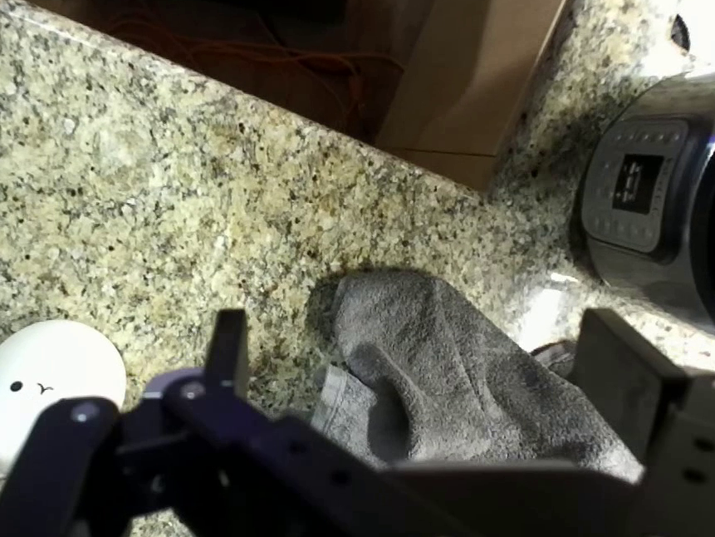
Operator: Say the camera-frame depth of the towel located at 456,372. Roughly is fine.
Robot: around 60 cm
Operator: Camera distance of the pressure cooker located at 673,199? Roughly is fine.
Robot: around 46 cm
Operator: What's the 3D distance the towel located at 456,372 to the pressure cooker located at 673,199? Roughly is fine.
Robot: around 25 cm
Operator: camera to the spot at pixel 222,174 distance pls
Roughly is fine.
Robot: around 55 cm
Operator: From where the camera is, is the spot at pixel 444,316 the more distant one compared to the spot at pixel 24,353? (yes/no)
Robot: yes
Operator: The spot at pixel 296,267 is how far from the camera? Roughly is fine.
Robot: around 58 cm
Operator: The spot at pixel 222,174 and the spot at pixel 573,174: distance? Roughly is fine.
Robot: around 34 cm
